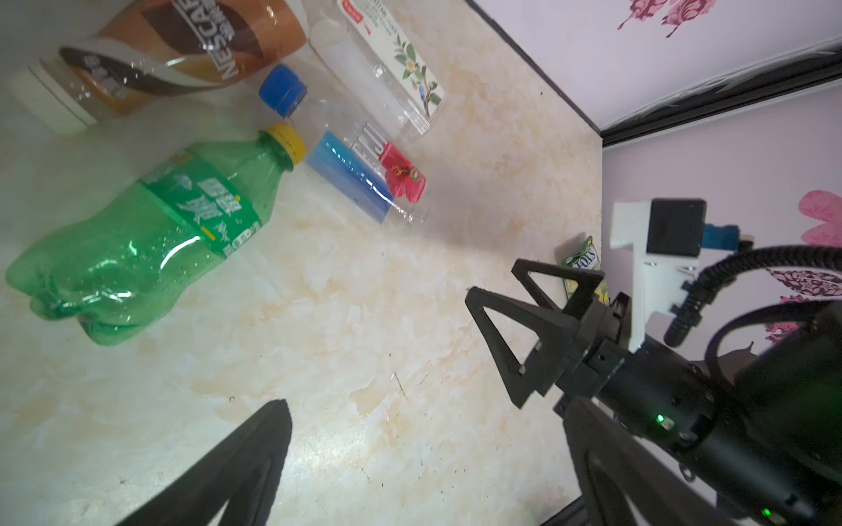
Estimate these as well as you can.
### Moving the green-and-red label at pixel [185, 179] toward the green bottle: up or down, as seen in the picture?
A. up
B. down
B

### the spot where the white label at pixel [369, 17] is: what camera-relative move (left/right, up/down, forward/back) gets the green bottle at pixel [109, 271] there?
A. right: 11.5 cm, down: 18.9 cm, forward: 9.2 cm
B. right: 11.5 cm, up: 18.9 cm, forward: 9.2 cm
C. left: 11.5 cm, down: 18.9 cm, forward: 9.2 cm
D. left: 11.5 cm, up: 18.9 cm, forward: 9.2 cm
B

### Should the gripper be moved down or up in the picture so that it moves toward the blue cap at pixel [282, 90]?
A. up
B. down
A

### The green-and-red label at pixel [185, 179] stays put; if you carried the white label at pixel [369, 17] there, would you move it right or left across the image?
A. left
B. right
A

